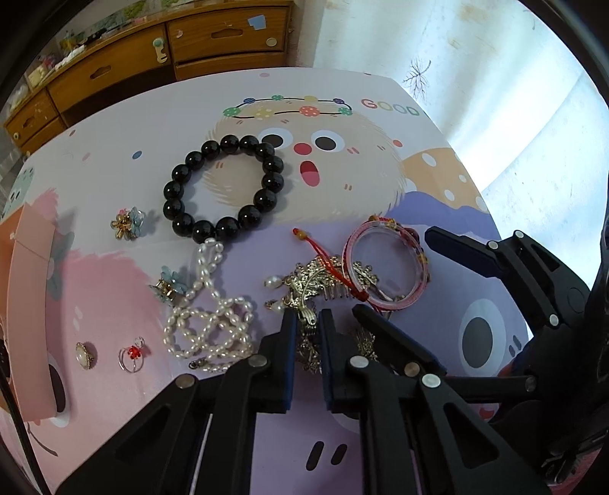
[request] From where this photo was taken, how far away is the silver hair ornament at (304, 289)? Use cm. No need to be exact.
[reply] 13 cm.
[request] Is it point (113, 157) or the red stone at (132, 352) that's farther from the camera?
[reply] Point (113, 157).
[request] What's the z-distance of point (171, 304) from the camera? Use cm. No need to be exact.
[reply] 12 cm.
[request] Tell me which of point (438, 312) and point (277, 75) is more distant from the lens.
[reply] Point (277, 75).
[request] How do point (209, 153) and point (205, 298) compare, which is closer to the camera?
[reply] Point (205, 298).
